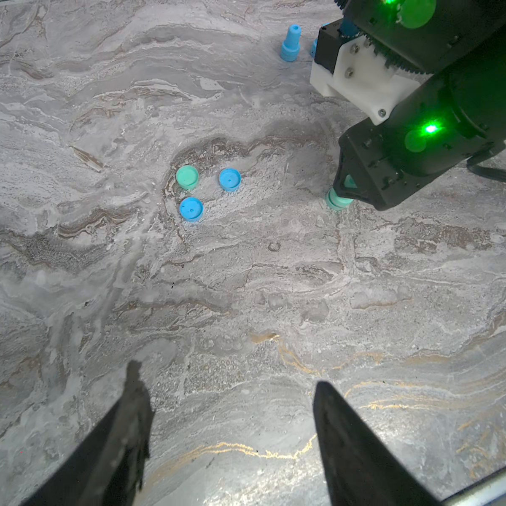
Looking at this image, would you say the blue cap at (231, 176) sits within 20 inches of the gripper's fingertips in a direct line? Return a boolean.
true

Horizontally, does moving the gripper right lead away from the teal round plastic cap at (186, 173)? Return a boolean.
true

